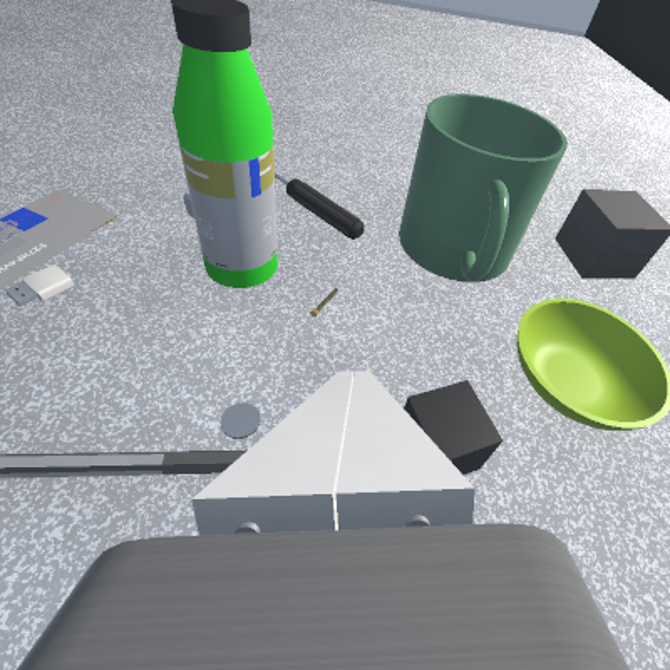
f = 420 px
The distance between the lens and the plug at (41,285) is 9.8 inches.
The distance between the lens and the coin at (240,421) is 8.3 inches.
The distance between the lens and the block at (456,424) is 7.2 inches.
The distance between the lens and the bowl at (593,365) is 9.5 inches.
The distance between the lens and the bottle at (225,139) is 7.5 inches.
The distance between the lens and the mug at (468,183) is 9.0 inches.
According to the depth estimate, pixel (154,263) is 10.9 inches from the camera.
